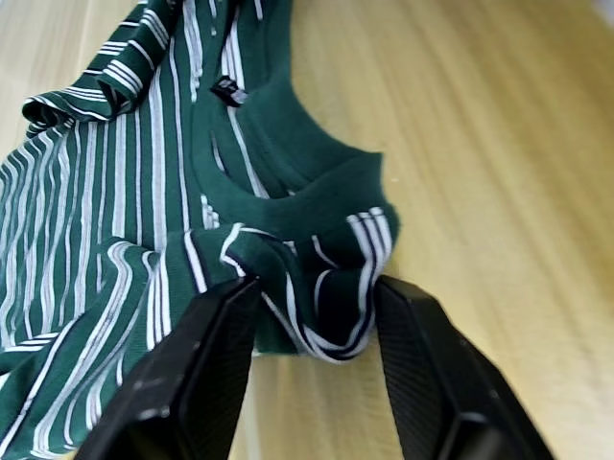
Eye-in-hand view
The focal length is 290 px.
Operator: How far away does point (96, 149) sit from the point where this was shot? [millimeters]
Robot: about 230 mm
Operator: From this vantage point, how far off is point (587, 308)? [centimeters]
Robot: about 9.9 cm
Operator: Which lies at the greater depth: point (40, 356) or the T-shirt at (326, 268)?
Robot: point (40, 356)
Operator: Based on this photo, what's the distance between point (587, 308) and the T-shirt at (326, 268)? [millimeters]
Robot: about 91 mm
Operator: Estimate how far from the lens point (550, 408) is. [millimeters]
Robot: about 97 mm
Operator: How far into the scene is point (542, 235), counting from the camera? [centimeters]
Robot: about 10.8 cm
